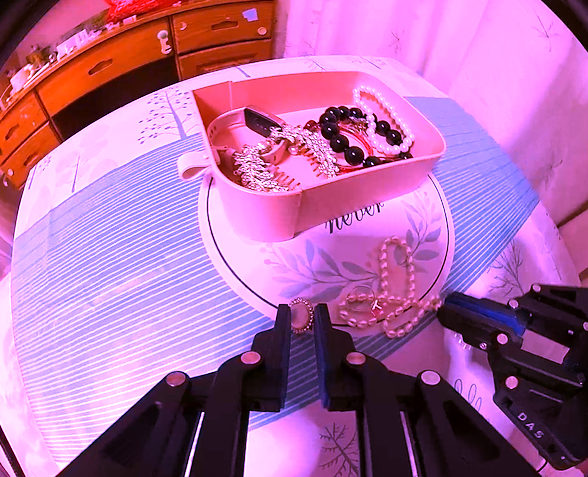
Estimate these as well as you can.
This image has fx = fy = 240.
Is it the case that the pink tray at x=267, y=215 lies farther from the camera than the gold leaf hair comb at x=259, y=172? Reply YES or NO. NO.
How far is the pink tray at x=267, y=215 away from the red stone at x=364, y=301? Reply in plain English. That's roughly 3.0 inches.
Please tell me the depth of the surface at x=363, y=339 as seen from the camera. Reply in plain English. Somewhere near 5.1 inches.
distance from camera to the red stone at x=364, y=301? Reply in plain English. Around 5.5 inches.
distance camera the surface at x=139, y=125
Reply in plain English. Roughly 8.0 inches from the viewpoint.
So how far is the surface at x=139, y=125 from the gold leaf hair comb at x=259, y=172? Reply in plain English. About 6.9 inches.
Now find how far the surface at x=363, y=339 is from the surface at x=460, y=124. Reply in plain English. Somewhere around 13.1 inches.
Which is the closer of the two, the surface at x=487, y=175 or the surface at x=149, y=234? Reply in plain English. Should be the surface at x=149, y=234.
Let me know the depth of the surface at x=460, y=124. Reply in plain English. That's 10.4 inches.
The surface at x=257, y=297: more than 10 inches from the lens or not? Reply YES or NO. NO.
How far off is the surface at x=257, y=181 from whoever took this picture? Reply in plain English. About 5.9 inches.
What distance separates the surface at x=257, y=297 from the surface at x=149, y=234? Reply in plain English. I'd say 3.5 inches.
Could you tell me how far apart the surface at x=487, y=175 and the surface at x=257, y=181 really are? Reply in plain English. The distance is about 10.7 inches.
